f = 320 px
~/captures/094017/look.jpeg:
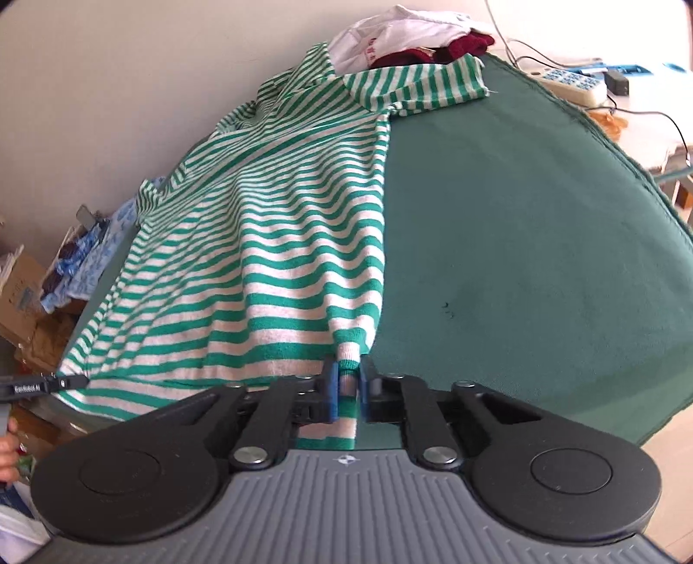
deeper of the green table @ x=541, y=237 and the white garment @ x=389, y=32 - the white garment
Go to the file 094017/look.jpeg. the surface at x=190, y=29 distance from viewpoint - 52 cm
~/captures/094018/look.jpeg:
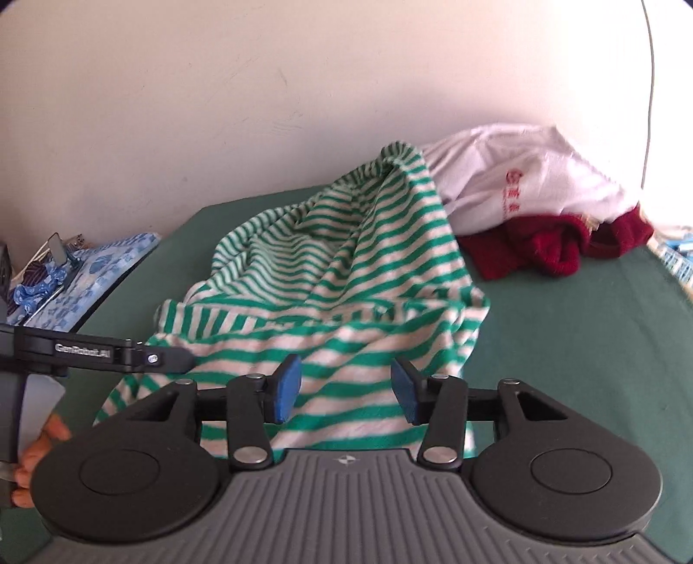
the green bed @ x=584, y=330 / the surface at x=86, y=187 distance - 112 cm
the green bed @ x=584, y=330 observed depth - 20 cm
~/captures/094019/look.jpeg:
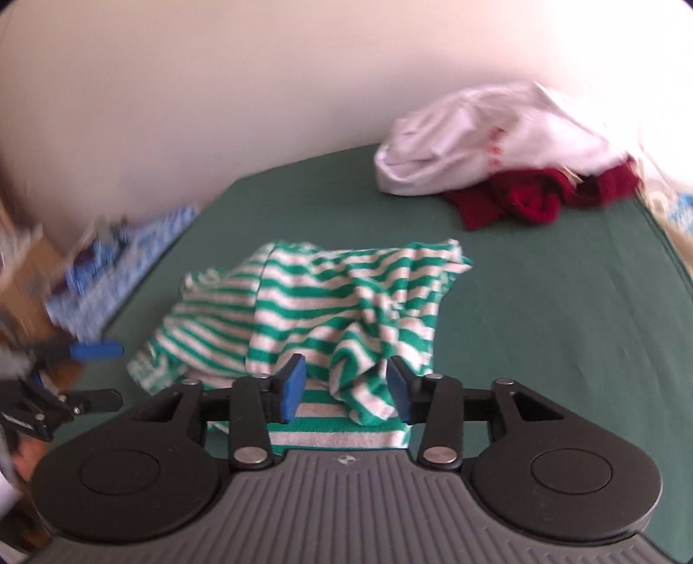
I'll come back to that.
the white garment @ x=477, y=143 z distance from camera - 32 cm
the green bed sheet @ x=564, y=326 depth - 20 cm
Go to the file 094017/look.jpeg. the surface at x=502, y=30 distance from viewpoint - 51 cm
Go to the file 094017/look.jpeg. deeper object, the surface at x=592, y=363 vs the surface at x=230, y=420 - the surface at x=592, y=363
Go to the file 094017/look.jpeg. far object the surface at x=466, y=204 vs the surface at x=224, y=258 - the surface at x=224, y=258
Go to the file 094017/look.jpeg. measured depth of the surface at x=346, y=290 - 18 cm
